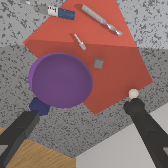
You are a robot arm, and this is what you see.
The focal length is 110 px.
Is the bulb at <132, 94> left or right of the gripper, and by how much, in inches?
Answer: 6.8in to the right
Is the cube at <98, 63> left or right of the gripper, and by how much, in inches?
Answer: 1.3in to the right
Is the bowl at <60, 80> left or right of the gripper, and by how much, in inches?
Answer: 4.0in to the left
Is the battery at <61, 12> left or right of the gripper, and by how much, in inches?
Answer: 2.7in to the left
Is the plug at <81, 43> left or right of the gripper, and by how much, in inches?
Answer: 0.8in to the left
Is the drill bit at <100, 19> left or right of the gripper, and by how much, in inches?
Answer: 1.4in to the right
